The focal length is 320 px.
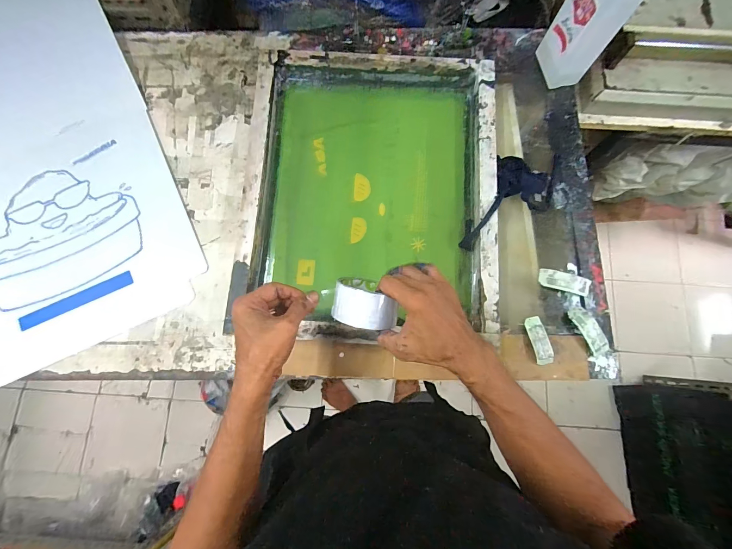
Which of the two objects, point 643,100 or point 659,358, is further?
point 659,358

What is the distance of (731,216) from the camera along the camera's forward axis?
1127 mm

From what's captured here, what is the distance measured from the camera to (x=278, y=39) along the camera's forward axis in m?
0.68

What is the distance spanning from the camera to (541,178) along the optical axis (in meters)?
0.60

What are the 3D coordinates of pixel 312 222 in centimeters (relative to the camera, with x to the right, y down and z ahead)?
(-10.0, -9.8, 60.8)

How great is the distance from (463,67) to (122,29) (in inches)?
27.14

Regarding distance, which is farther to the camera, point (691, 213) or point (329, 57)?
point (691, 213)

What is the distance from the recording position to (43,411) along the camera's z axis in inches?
49.72

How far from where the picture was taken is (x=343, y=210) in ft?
2.01

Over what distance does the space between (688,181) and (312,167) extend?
41.27 inches

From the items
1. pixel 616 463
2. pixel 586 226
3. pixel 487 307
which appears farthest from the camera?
pixel 616 463

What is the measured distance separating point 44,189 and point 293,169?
0.47m

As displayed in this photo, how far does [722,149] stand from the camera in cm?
80.5

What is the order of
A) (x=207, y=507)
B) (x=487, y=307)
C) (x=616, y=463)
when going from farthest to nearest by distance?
(x=616, y=463) > (x=487, y=307) > (x=207, y=507)

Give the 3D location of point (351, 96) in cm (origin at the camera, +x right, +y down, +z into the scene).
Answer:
(-2.8, -34.9, 63.7)

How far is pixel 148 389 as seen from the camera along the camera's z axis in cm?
127.7

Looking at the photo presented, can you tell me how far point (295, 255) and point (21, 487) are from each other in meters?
1.51

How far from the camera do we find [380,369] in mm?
559

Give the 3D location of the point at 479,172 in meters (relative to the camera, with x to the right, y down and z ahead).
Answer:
(0.204, -0.184, 0.584)

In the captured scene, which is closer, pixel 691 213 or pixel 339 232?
pixel 339 232

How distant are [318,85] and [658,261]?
150.2 cm

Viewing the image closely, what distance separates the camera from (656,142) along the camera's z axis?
0.78 meters

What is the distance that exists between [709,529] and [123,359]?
1.73 metres
